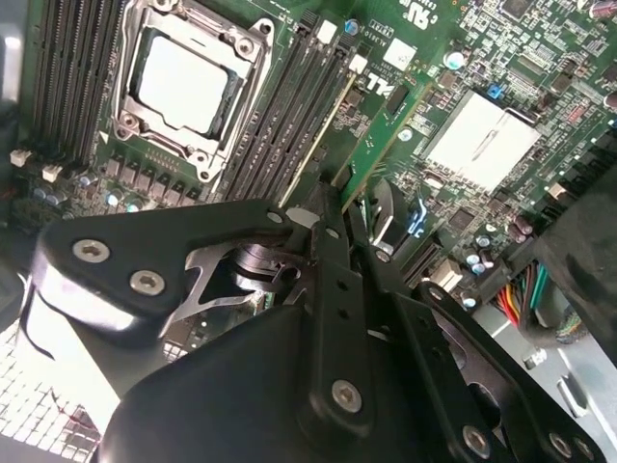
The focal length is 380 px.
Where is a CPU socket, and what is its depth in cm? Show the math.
Position in the image: (194, 69)
Endpoints: (118, 73), (254, 104)
Size in the image = sqrt((254 - 118)**2 + (104 - 73)**2) = 139 px
Actual size ~ 7.9 cm
Depth = focal length * actual size / size in the image = 380 * 7.9 / 139 = 21.6 cm
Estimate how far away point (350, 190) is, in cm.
15.7
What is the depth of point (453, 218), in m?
0.239
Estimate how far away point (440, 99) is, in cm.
20.5
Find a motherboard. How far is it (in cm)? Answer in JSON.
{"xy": [459, 118], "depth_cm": 19.8}
